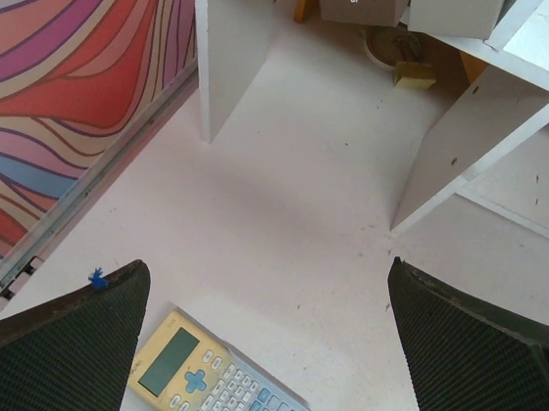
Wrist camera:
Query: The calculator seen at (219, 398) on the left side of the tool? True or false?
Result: True.
